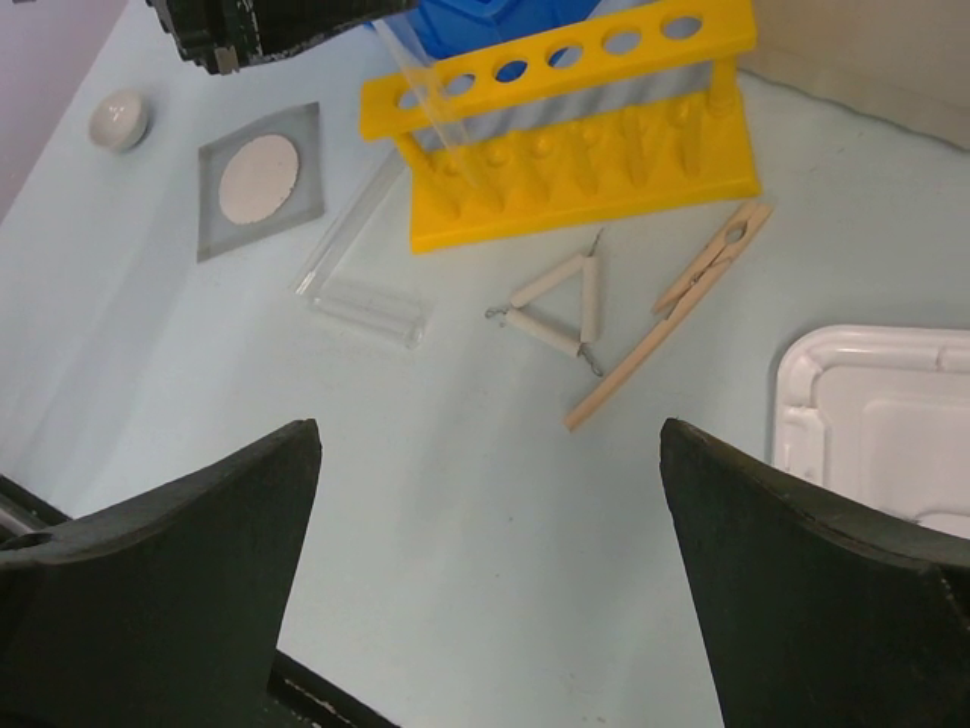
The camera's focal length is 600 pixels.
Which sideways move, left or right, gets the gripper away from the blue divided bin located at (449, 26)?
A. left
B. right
B
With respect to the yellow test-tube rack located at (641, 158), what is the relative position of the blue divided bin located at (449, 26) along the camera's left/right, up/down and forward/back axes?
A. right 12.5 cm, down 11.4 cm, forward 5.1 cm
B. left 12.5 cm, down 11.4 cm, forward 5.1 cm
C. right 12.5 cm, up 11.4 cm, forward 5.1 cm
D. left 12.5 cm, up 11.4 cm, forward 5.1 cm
D
